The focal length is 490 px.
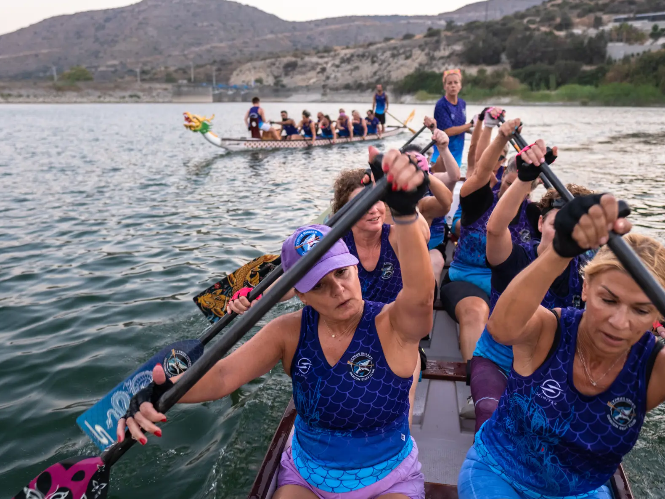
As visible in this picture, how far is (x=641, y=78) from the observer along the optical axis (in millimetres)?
40480

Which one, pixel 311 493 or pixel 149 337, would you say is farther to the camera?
pixel 149 337

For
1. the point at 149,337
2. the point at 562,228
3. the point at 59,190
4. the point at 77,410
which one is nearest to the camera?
the point at 562,228

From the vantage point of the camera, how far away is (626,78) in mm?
42480

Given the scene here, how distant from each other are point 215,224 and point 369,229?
21.1 ft

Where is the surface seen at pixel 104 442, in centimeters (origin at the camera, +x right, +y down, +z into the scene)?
(-149, 126, 324)

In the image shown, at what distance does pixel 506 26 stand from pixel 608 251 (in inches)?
3447

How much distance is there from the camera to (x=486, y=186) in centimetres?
382

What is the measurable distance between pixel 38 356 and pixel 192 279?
225 centimetres

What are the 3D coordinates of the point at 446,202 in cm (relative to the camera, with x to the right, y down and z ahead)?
(99, -41, 430)

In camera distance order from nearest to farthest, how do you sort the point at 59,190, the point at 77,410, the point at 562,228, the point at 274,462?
the point at 562,228, the point at 274,462, the point at 77,410, the point at 59,190

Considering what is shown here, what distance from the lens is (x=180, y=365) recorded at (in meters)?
2.82

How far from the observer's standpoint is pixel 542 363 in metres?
1.95

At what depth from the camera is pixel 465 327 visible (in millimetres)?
3822

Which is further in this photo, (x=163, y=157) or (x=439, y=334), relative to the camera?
(x=163, y=157)

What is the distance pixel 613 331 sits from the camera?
5.76 ft

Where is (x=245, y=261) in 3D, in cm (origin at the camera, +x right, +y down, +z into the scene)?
(-132, 18, 754)

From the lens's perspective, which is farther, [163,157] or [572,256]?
[163,157]

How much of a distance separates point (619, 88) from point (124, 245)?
44394mm

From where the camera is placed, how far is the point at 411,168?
5.88ft

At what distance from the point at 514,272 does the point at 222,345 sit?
196 centimetres

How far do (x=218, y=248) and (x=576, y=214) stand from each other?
7.03 metres

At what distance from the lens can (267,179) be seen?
45.1 feet
